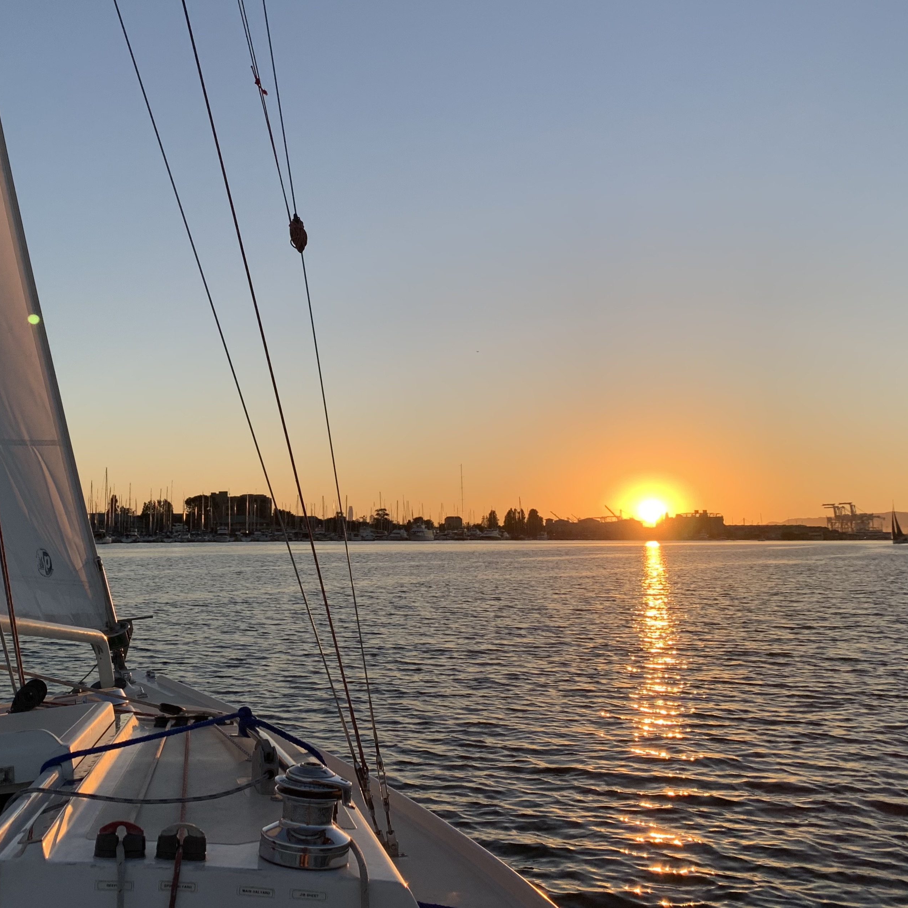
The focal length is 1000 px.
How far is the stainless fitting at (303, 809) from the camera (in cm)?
138.3
